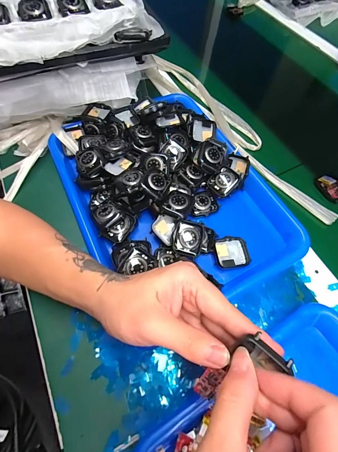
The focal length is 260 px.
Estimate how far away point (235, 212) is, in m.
0.337
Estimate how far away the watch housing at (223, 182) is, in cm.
37.3
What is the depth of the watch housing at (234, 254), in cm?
33.1
